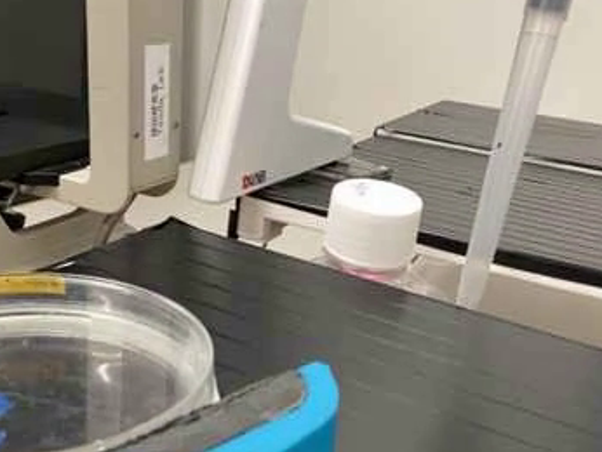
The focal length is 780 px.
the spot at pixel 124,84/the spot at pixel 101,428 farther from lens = spot at pixel 124,84
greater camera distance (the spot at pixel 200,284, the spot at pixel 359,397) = spot at pixel 200,284
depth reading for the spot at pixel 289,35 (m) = 0.393
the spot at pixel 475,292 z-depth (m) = 0.320
